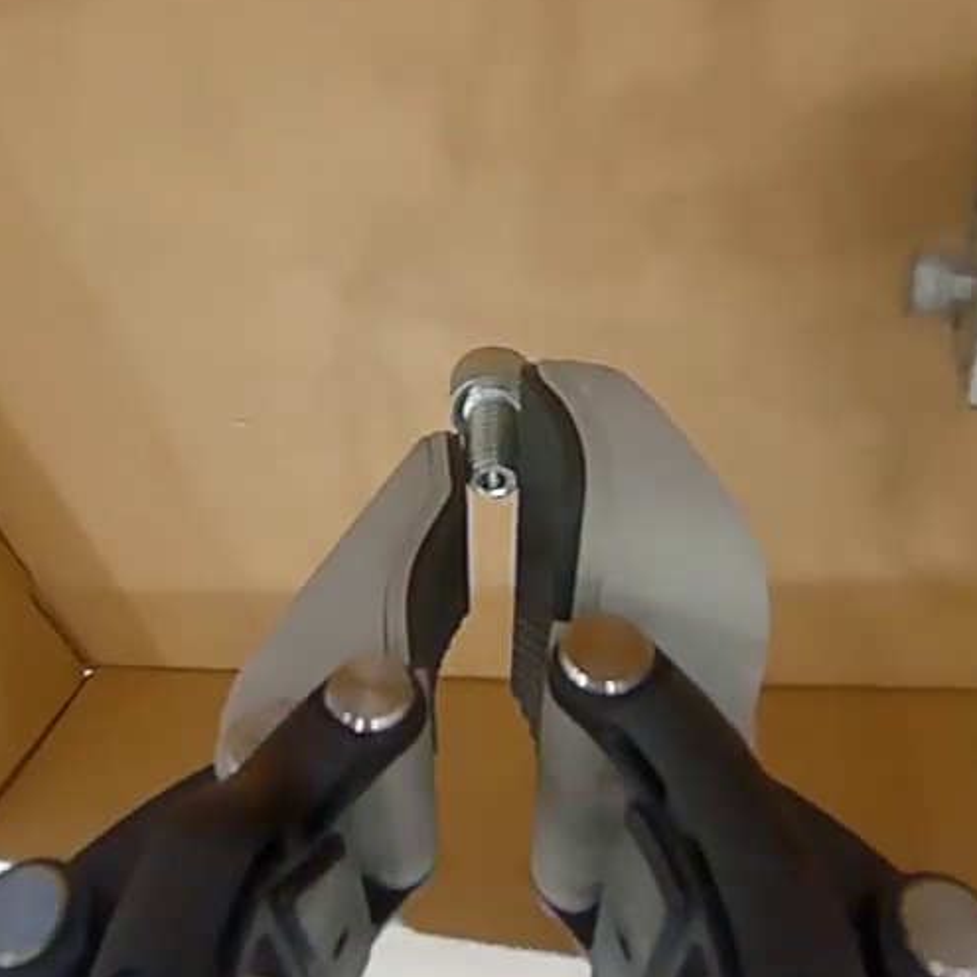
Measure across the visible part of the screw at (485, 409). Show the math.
Physical size ≈ 1.9 cm
Opposite edges: (481, 493), (489, 348)
Size in the image = √((489 − 481)² + (493 − 348)²) = 145 px
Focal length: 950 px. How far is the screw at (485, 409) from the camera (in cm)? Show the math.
Distance from the camera = focal length × physical size / size in the image = 950 × 1.9 / 145 = 12.4 cm
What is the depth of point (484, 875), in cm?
19.3
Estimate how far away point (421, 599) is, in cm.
10.5
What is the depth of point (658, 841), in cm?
7.9
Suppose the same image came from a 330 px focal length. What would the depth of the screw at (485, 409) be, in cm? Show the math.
Distance from the camera = focal length × physical size / size in the image = 330 × 1.9 / 145 = 4.3 cm
